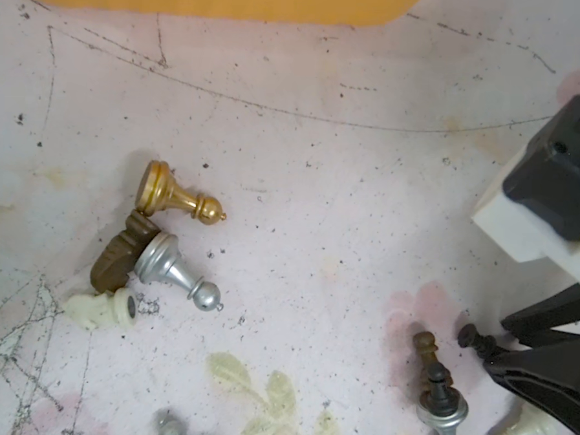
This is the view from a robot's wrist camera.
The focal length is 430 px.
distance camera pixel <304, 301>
around 22.6 centimeters
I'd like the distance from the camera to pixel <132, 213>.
around 19.6 centimeters
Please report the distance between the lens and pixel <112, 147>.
around 20.9 centimeters
